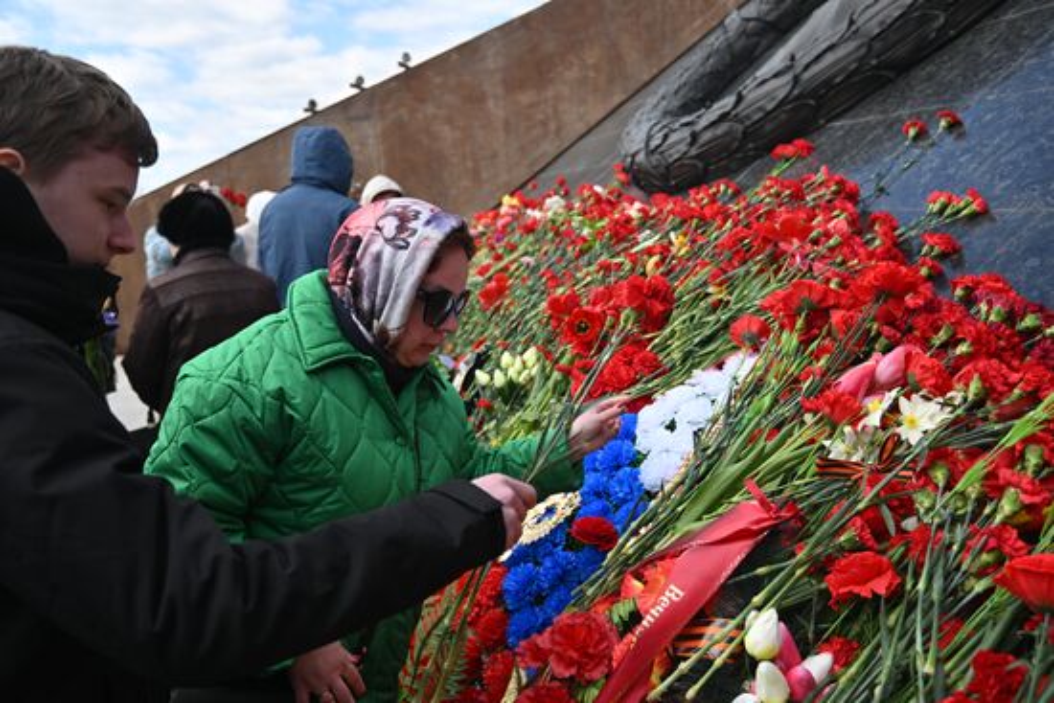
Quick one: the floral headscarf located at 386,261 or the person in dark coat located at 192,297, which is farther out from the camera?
the person in dark coat

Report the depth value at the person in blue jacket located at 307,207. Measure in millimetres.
4723 mm

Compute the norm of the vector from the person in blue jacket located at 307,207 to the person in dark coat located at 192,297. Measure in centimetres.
56.3 cm

